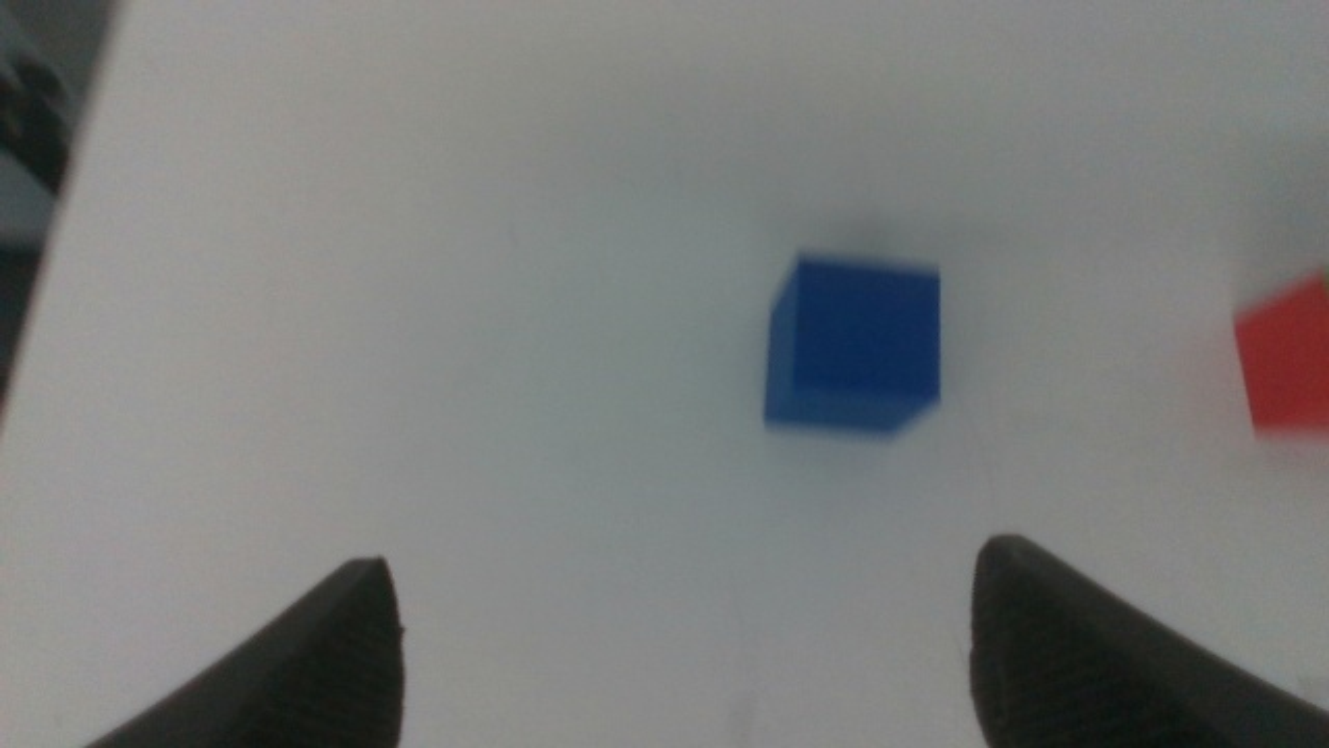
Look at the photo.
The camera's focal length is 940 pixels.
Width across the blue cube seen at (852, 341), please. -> Around 0.061 meters.
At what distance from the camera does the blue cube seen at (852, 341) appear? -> Around 0.308 meters.
